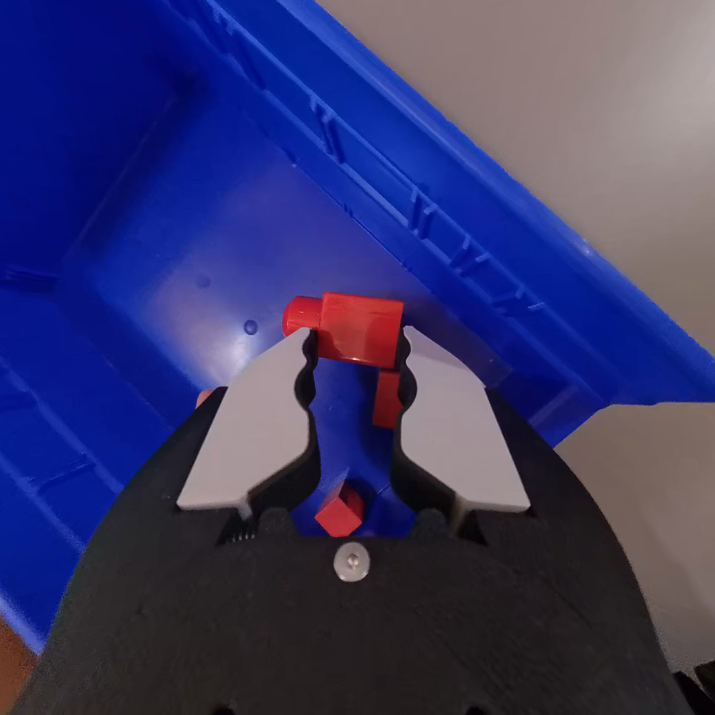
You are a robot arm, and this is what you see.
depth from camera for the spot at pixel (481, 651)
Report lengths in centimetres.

4.1 cm.

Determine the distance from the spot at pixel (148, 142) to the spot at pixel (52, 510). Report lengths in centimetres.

21.2 cm.

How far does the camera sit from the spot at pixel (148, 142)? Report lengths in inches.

7.5 in.

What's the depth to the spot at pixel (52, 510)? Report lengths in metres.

0.134 m.

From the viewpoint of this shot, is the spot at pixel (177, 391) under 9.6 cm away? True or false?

False.

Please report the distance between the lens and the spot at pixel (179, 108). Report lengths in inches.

7.3 in.

